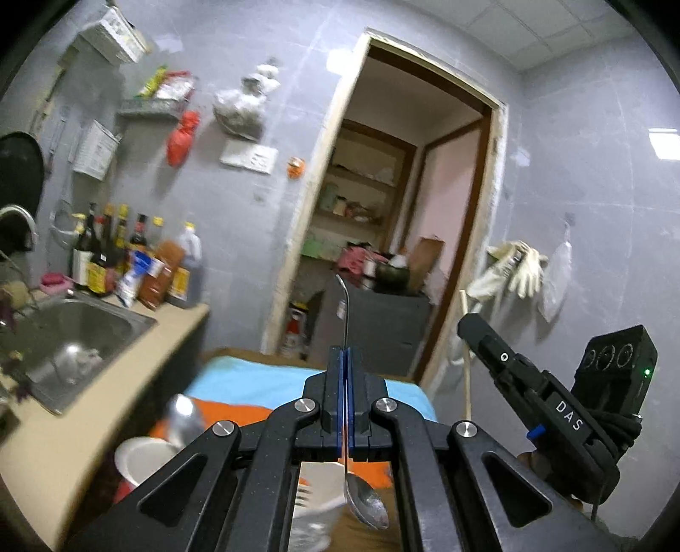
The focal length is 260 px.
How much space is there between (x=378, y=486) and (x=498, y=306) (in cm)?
90.7

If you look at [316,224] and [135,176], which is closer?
[135,176]

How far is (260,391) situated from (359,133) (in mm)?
2178

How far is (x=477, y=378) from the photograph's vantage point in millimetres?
952

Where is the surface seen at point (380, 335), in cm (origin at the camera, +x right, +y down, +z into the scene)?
(20.9, 25.9, 136.5)

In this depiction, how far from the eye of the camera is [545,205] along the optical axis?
75.7cm

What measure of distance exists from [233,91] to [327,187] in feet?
4.936

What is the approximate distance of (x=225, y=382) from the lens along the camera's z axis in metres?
0.425

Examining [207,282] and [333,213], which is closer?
[207,282]

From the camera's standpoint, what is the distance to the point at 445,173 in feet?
5.250

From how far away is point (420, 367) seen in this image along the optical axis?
1162 mm

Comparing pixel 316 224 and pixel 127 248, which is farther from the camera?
pixel 316 224

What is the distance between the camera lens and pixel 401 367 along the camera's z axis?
1453mm

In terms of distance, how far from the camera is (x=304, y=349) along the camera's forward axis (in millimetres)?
1863

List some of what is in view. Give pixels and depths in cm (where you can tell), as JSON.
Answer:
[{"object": "large steel spoon", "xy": [184, 418]}, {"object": "chopstick", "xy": [466, 353]}, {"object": "steel sink", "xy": [77, 336]}, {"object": "white holder", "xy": [143, 461]}, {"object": "doorway", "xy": [400, 221], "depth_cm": 212.2}]

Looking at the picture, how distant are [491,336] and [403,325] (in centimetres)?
129.3

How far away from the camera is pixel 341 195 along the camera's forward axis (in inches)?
84.20

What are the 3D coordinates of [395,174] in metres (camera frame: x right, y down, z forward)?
(0.484, -0.992, 2.129)
